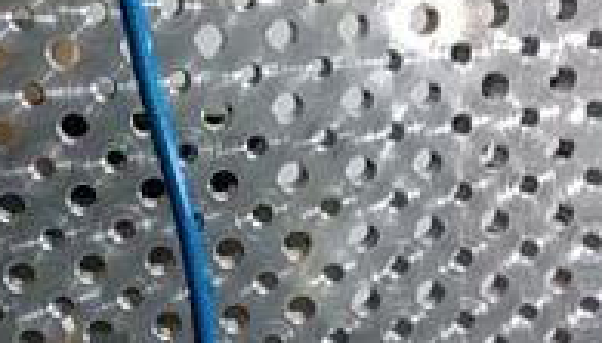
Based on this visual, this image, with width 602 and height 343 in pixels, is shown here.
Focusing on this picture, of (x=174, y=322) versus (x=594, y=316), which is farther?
(x=594, y=316)

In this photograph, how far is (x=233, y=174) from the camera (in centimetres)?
26.4

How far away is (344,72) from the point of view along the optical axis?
265 mm

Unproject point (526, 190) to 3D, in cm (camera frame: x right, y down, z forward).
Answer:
(6.7, 0.6, 28.5)

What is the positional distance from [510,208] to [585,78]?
4.2 centimetres

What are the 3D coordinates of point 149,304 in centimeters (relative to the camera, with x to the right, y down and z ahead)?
(-4.4, 3.8, 26.5)

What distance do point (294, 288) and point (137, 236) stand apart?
0.05 meters

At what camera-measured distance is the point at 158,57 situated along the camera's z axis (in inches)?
9.98

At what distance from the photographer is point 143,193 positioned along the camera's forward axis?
263 millimetres

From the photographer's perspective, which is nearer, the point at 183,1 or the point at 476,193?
the point at 183,1

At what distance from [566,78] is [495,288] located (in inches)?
2.58

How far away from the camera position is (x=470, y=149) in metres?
0.28

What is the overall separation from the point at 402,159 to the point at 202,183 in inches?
2.31

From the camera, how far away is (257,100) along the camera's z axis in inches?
10.29

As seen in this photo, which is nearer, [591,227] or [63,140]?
[63,140]

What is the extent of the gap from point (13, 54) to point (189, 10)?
1.90 inches

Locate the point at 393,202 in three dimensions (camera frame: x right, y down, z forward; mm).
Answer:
(27, 9, 280)

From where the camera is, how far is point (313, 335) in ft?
0.91

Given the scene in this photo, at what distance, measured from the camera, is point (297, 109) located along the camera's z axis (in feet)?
0.87

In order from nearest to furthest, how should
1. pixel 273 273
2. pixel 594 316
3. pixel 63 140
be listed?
pixel 63 140 < pixel 273 273 < pixel 594 316

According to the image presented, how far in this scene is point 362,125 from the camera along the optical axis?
0.883 ft

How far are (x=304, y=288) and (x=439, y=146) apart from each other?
0.06 meters

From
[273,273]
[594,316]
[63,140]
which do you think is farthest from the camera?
[594,316]
